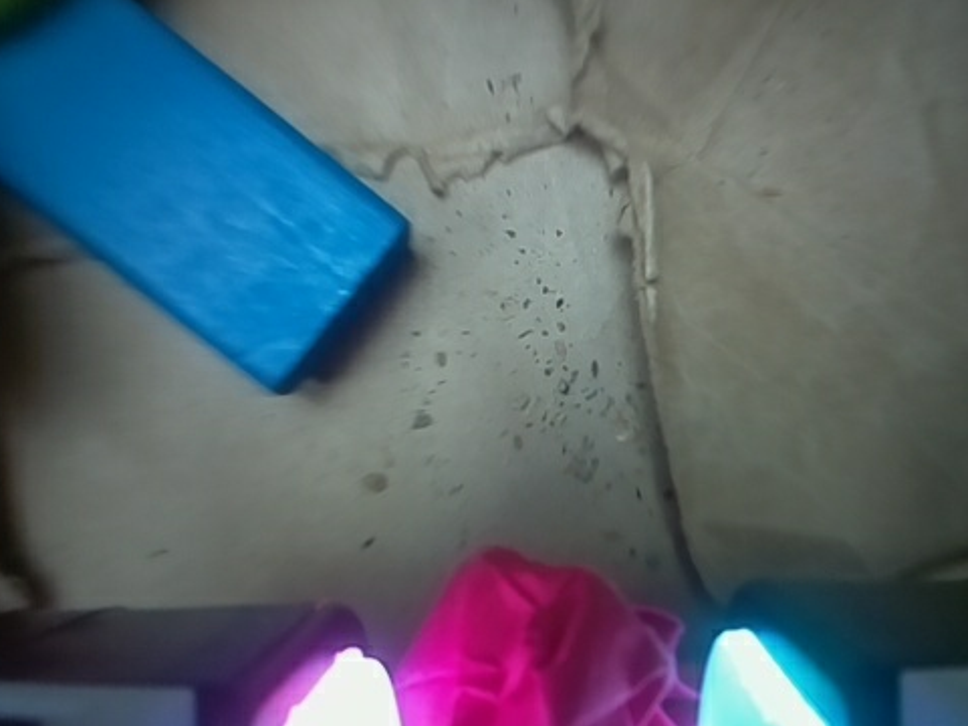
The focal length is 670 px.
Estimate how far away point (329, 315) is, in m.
0.087
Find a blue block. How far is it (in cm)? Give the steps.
Pixel: (158, 162)
Edges: (99, 255), (235, 83)
Span in pixels = √((235 - 99)² + (255 - 83)²) = 219 px
Real span ≈ 2.9 cm
Depth = focal length × real span / span in pixels = 670 × 2.9 / 219 = 8.9 cm
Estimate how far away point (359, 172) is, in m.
0.102
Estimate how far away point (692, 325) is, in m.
0.106
